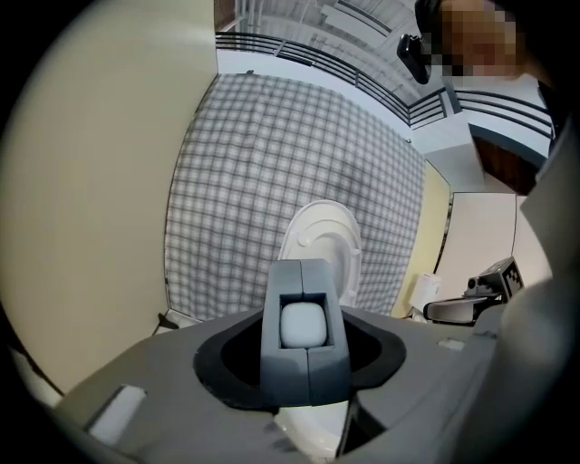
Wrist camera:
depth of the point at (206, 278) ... 70.4 centimetres.
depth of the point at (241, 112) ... 60.9 centimetres.
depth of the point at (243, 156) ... 64.6 centimetres.
